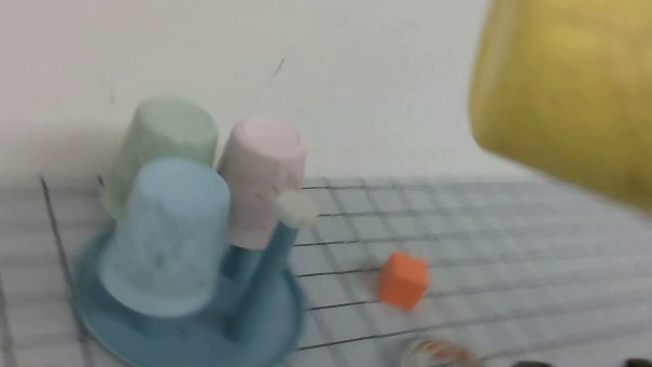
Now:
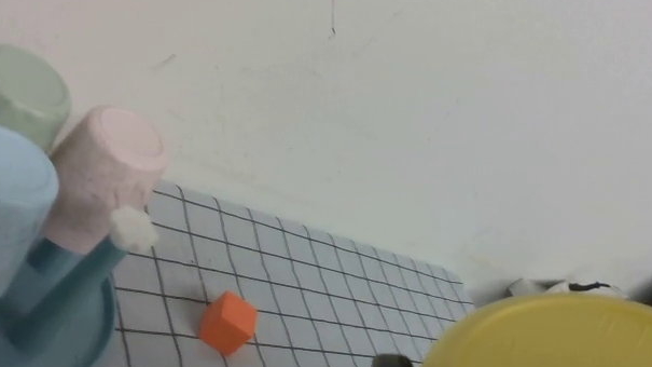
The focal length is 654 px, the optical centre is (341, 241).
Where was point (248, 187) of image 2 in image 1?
[384, 158]
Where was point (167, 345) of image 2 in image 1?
[353, 313]
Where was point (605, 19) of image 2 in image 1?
out of view
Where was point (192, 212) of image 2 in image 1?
[341, 195]
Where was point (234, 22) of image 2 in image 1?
[329, 9]
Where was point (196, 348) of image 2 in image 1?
[379, 310]
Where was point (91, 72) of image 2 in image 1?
[224, 97]
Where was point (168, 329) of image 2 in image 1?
[350, 300]
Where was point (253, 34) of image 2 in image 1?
[349, 13]
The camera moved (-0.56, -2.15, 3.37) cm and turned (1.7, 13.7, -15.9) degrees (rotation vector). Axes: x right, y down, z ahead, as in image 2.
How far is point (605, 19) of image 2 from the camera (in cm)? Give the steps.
Match in image 1: out of view, so can't triangulate
Estimated depth ≈ 68.7 cm
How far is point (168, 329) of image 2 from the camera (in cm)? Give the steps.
Match in image 1: (350, 300)
Lens distortion: small
Corrected for the turn = (350, 300) rotated by (-1.7, -13.7, 15.9) degrees = (173, 300)
Parallax in y = 300 − 329 = -29 px
Pixels from centre = 300 − 241 = 59 px
Depth = (focal length × move down − pixels from centre × move ahead) / parallax = (654 × (-2.15) − 59 × 3.37) / (-29) = (-1406.1 − 198.83) / (-29) = -1604.93 / (-29) = 55.3 cm
